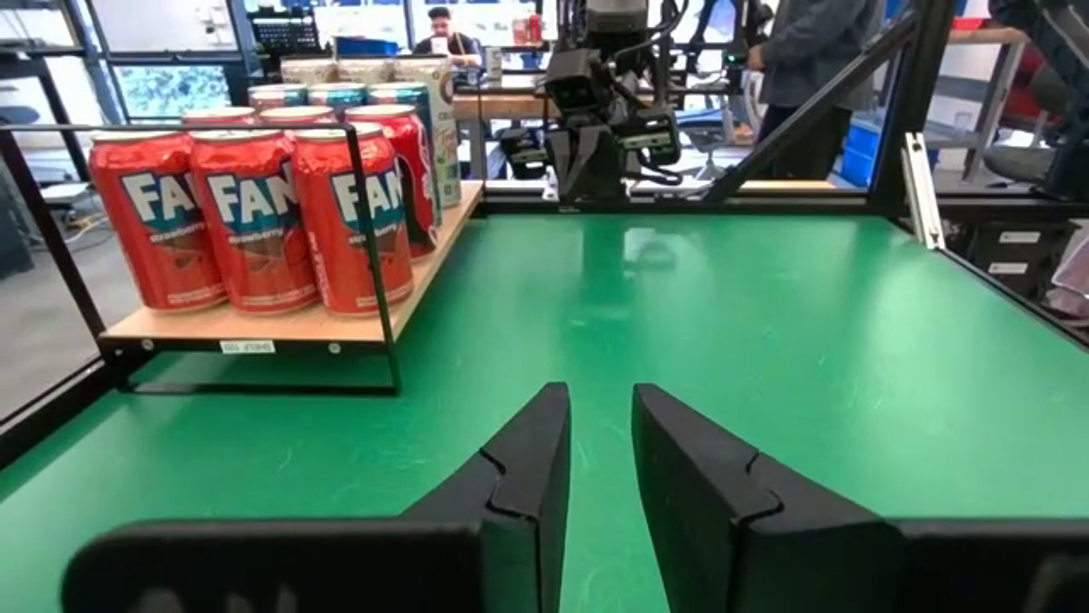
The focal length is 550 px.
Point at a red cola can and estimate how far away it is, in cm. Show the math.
Pixel: (395, 116)
Endpoints: (380, 106), (437, 235)
Size in pixels = sqrt((437 - 380)**2 + (235 - 106)**2) = 141 px
Physical size ~ 11.3 cm
Depth = focal length * physical size / size in pixels = 550 * 11.3 / 141 = 44.1 cm
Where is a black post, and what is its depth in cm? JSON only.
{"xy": [921, 58], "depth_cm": 66.2}
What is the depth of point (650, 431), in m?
0.089
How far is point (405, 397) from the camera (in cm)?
38.8
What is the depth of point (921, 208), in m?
0.677
